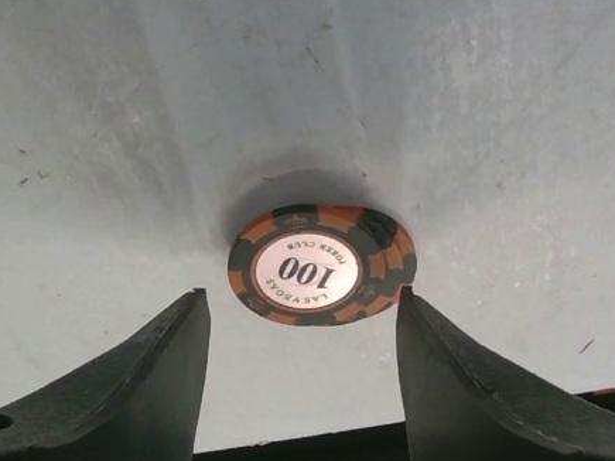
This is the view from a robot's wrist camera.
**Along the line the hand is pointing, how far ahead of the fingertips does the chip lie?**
1.1 centimeters forward.

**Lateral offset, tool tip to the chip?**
Best guess: 0.5 centimeters right.

